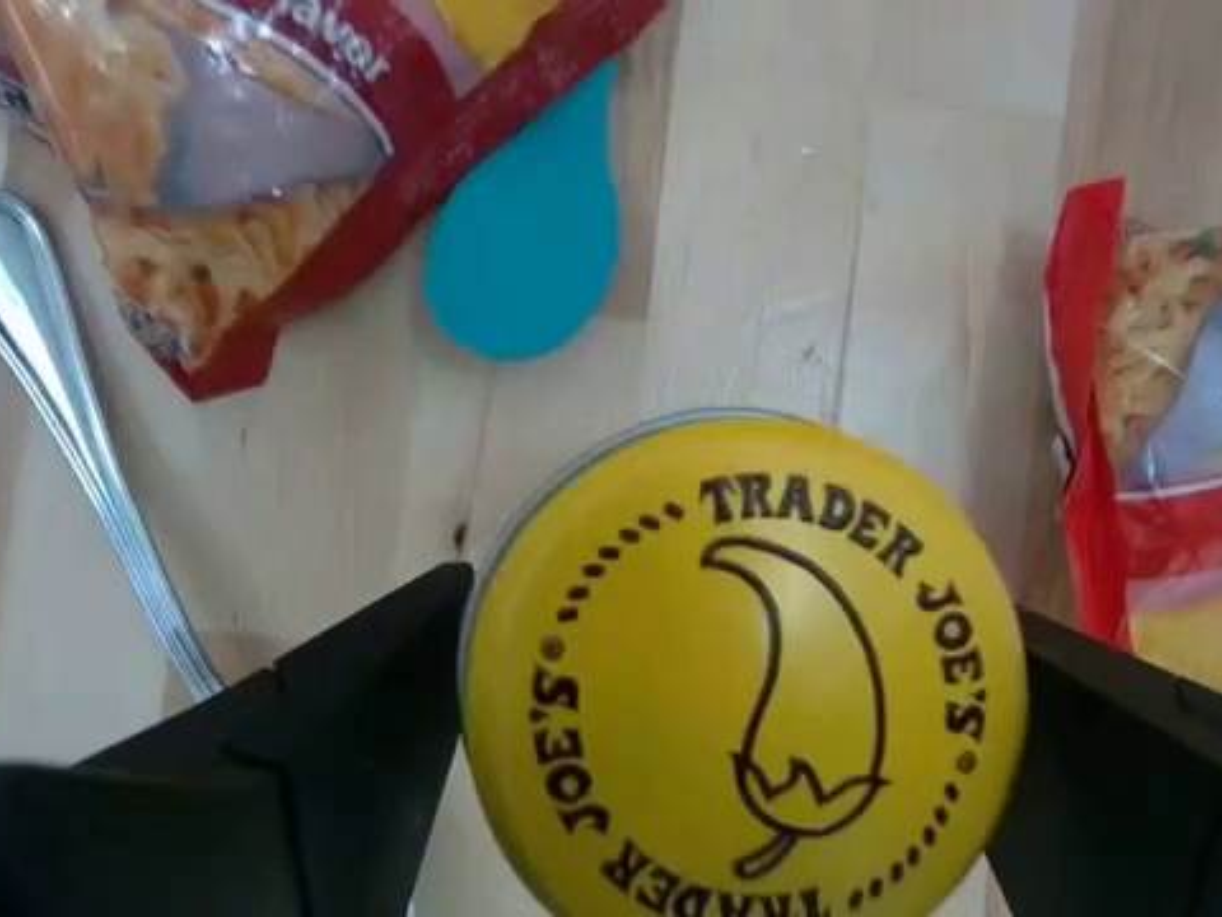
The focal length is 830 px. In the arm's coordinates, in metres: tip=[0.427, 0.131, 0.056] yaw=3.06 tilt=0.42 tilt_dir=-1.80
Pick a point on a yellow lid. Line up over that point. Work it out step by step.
Yellow lid: at (747, 671)
Going straight down, the gripper lands at: (699, 601)
Error right in the image ~ -0.002 m
Error up in the image ~ -0.001 m
Image right, in the arm's axes = (cos(yaw), sin(yaw)) = (cos(3.06), sin(3.06)) = (-0.997, 0.082)
Image up, in the arm's axes = (-sin(yaw), cos(yaw)) = (-0.082, -0.997)
Move = error right * image right + error up * image up = -0.002 * (-0.997, 0.082) + (-0.001) * (-0.082, -0.997) = (0.002, 0.001) m
New position = tip + move = (0.427, 0.131) + (0.002, 0.001) = (0.429, 0.132) m
Length of the move = sqrt(0.002**2 + 0.001**2) = 0.002 m
Lined up before the move (within 0.02 m)? 0.002 < 0.02, so yes
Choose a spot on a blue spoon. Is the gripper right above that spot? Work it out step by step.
Blue spoon: at (525, 233)
Going straight down, the gripper lands at: (699, 601)
Error right in the image ~ -0.025 m
Error up in the image ~ 0.066 m
Image right, in the arm's axes = (cos(yaw), sin(yaw)) = (cos(3.06), sin(3.06)) = (-0.997, 0.082)
Image up, in the arm's axes = (-sin(yaw), cos(yaw)) = (-0.082, -0.997)
Move = error right * image right + error up * image up = -0.025 * (-0.997, 0.082) + 0.066 * (-0.082, -0.997) = (0.020, -0.068) m
New position = tip + move = (0.427, 0.131) + (0.020, -0.068) = (0.447, 0.063) m
Length of the move = sqrt(0.020**2 + (-0.068)**2) = 0.071 m
Lined up (within 0.02 m)? 0.071 >= 0.02, so no
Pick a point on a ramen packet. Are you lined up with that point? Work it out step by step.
Ramen packet: at (266, 126)
Going straight down, the gripper lands at: (699, 601)
Error right in the image ~ -0.065 m
Error up in the image ~ 0.072 m
Image right, in the arm's axes = (cos(yaw), sin(yaw)) = (cos(3.06), sin(3.06)) = (-0.997, 0.082)
Image up, in the arm's axes = (-sin(yaw), cos(yaw)) = (-0.082, -0.997)
Move = error right * image right + error up * image up = -0.065 * (-0.997, 0.082) + 0.072 * (-0.082, -0.997) = (0.059, -0.077) m
New position = tip + move = (0.427, 0.131) + (0.059, -0.077) = (0.486, 0.054) m
Length of the move = sqrt(0.059**2 + (-0.077)**2) = 0.097 m
Lined up (within 0.02 m)? 0.097 >= 0.02, so no
